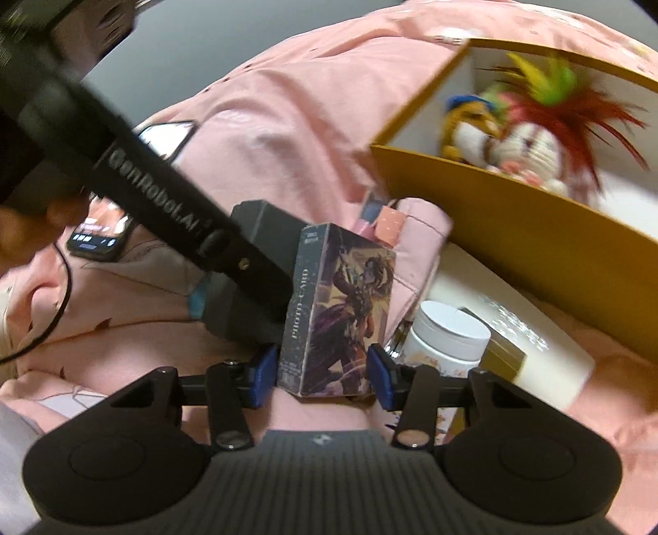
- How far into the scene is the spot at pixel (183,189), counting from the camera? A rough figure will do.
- ~0.09 meters.
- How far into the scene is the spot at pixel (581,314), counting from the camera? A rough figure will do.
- ~0.17 meters.
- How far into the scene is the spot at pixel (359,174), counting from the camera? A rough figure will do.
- ~0.27 meters.
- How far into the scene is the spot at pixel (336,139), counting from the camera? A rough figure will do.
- ~0.26 meters.
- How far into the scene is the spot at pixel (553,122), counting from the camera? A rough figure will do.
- ~0.18 meters.
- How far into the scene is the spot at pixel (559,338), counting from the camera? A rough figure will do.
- ~0.17 meters.
